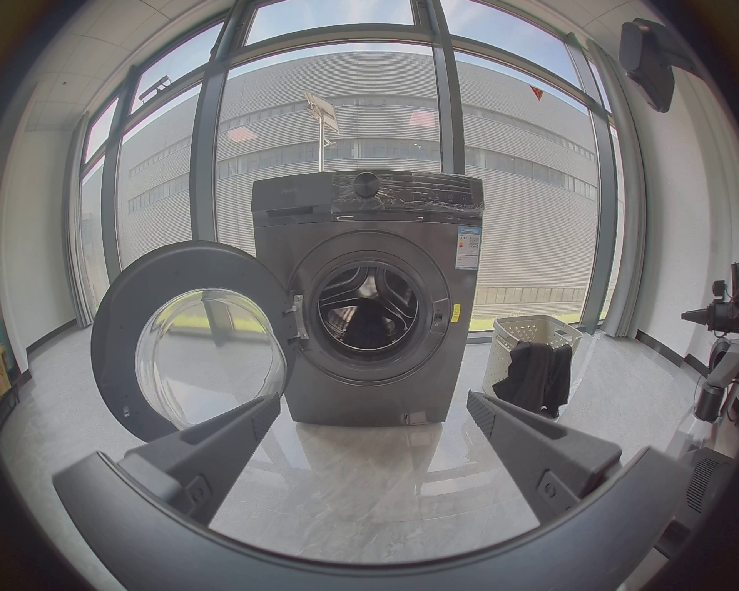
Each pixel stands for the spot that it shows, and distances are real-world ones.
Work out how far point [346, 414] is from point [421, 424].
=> Approx. 29.0 cm.
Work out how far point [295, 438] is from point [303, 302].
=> Approx. 53.0 cm.
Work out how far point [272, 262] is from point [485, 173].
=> Approx. 117.4 cm.
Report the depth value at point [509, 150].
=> Approx. 86.5 cm.
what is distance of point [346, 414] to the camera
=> Approx. 64.8 cm.
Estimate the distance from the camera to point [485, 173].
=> Approx. 92.2 cm.
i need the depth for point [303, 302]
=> Approx. 52.8 cm.
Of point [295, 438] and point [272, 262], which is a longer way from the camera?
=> Point [295, 438].
